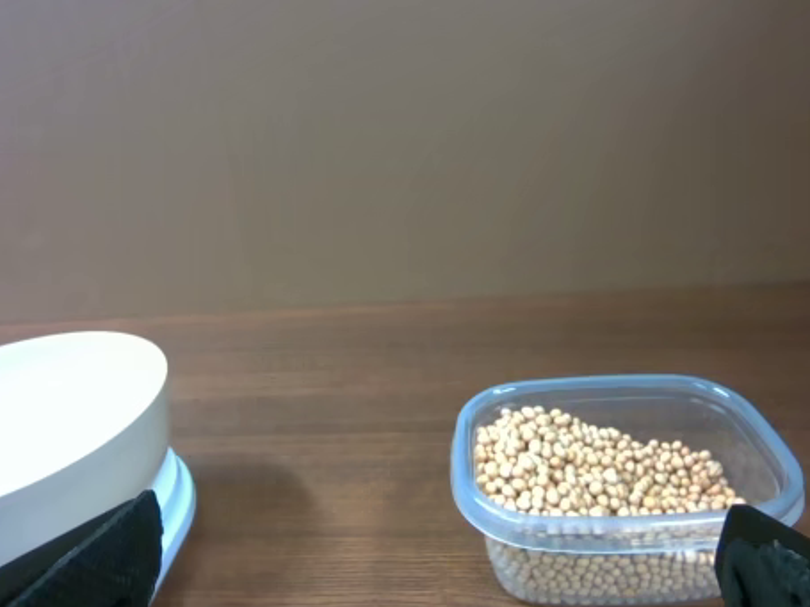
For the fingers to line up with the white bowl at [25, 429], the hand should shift 26.6 cm to the left.
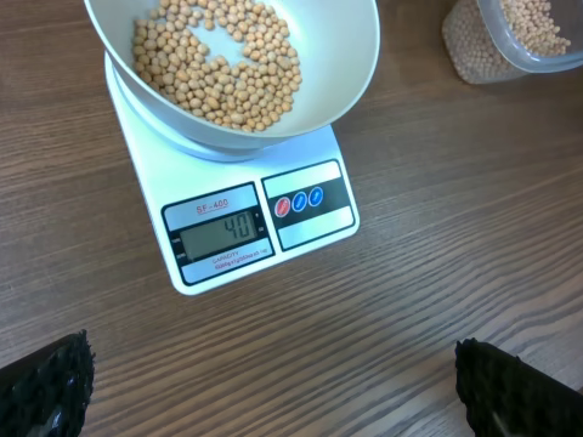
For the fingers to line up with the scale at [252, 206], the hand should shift 2.3 cm to the left.
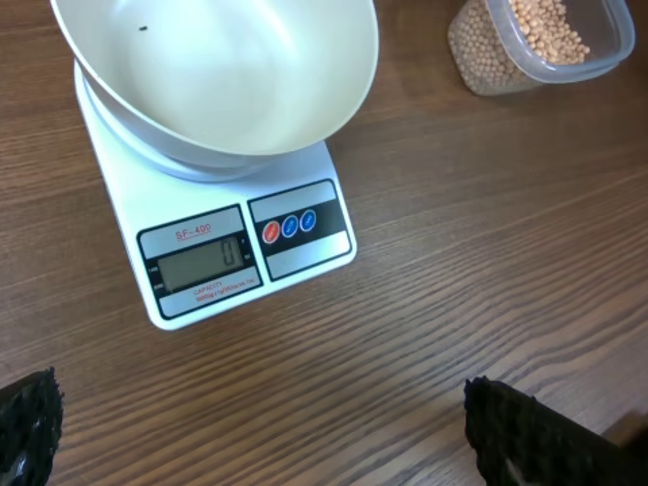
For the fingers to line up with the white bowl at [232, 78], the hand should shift 2.6 cm to the left.
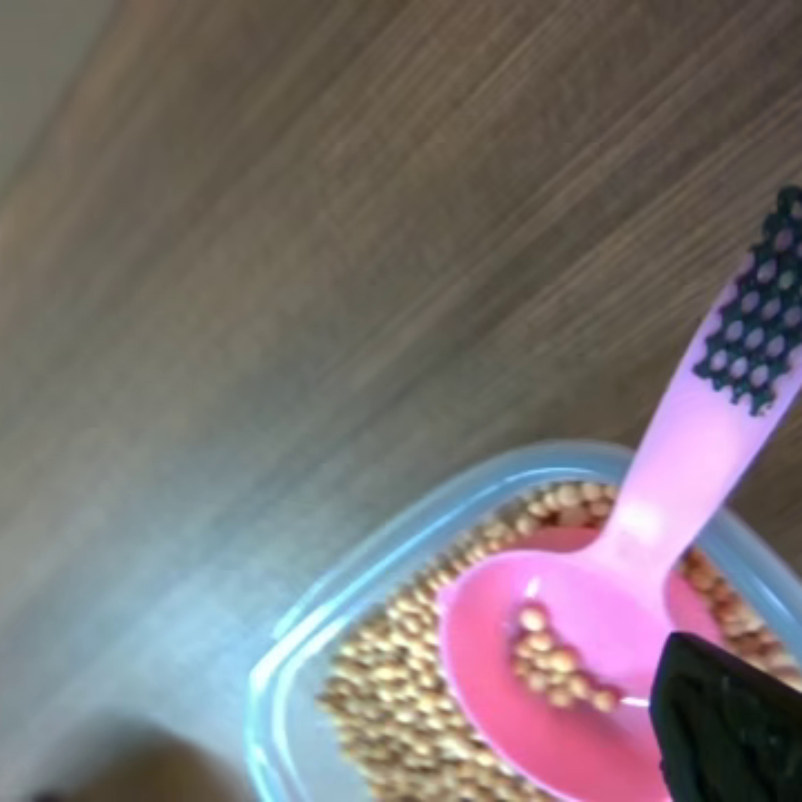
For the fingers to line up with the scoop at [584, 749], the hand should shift 8.1 cm to the right.
